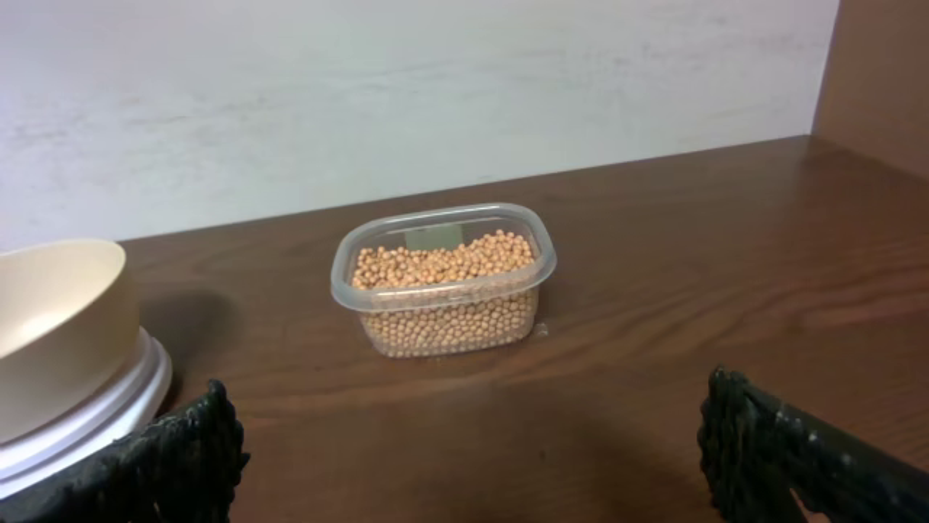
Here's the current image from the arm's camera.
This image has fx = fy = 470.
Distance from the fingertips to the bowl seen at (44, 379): 28.7 cm.
